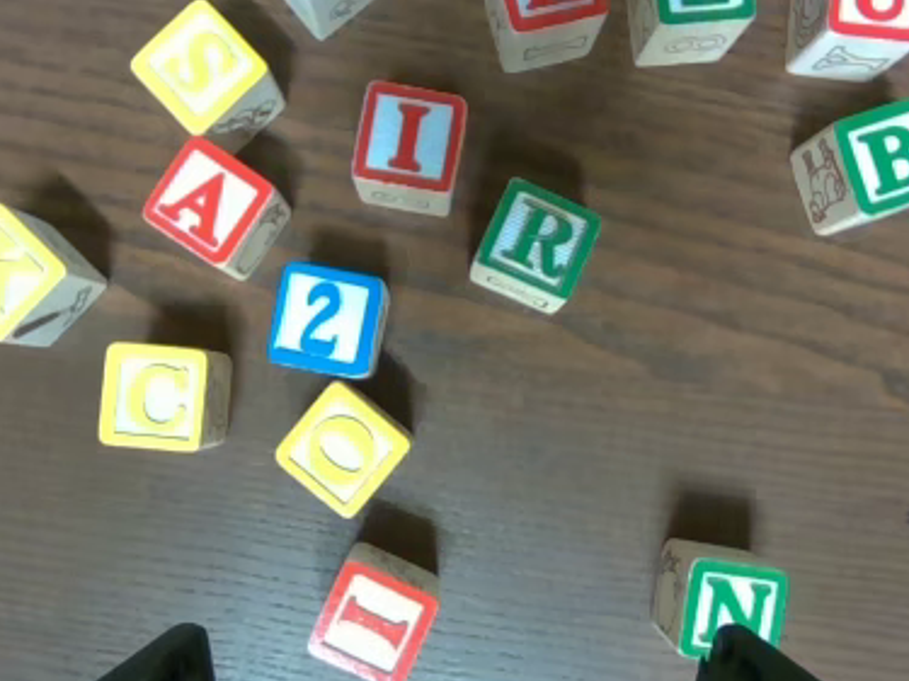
From this photo, how wide is the yellow block seen at x=199, y=66? Tell me briefly.
2.9 centimeters wide.
How far is it from the yellow block seen at x=199, y=66 over to the red-framed cube seen at x=216, y=209? Tell me briefly.
Estimated: 4.2 centimeters.
